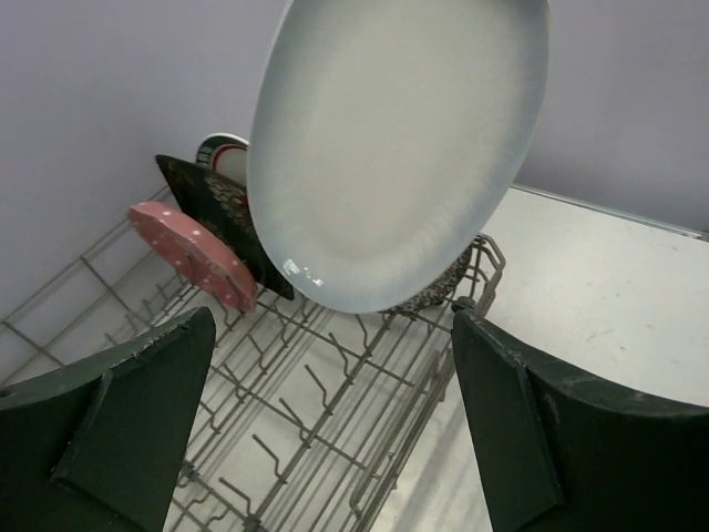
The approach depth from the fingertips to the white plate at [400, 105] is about 21.0 centimetres.
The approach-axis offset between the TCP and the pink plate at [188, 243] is 23.5 centimetres.
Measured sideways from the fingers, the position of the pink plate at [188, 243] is 16.5 centimetres to the left.
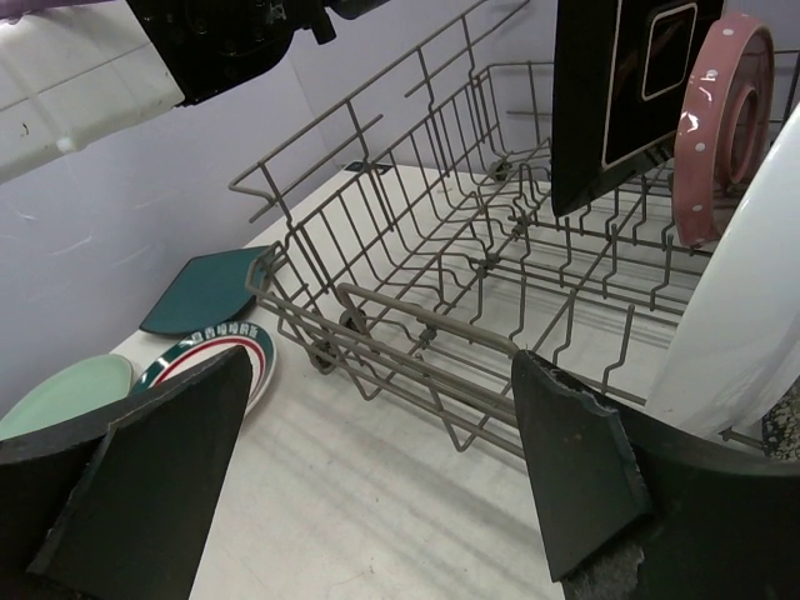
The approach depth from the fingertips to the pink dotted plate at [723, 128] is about 27.0 centimetres.
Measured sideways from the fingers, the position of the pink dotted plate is 25.8 centimetres to the right.
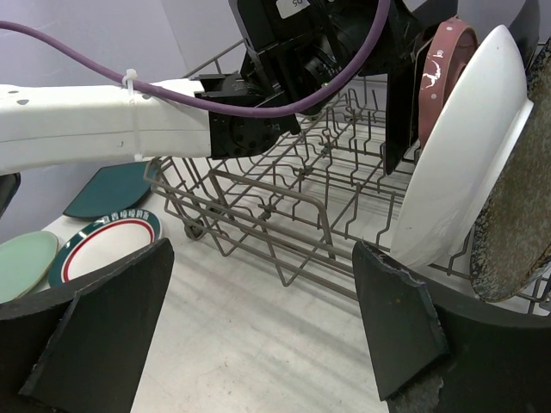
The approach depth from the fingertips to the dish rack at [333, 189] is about 30.9 centimetres.
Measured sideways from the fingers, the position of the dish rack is 10.2 centimetres to the right.
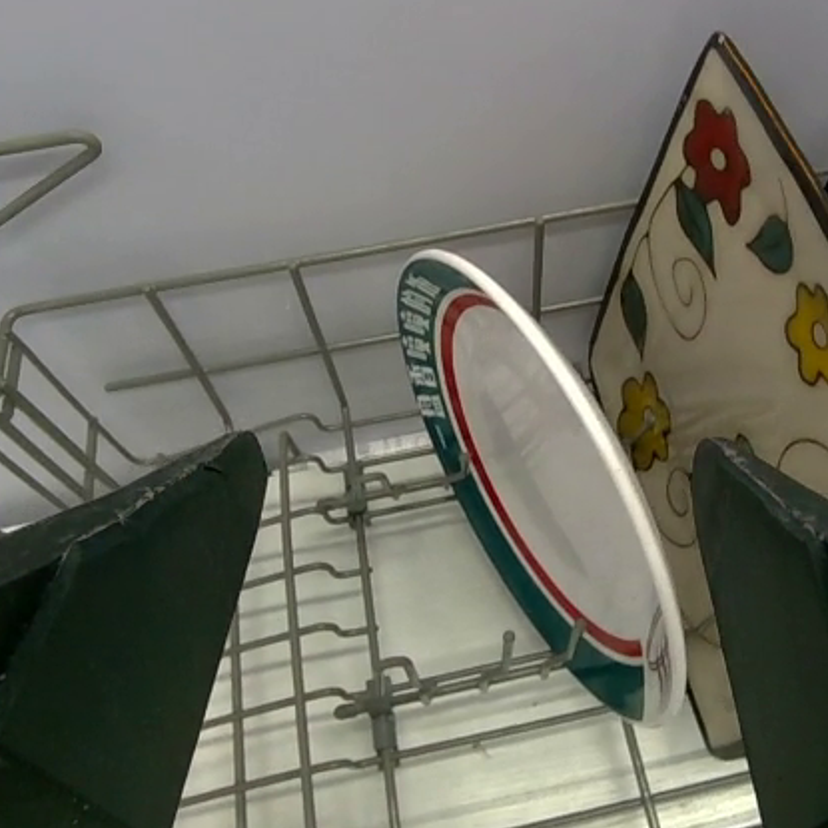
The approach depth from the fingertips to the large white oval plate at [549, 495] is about 8.9 centimetres.
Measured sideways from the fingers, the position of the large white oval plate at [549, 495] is 2.5 centimetres to the right.
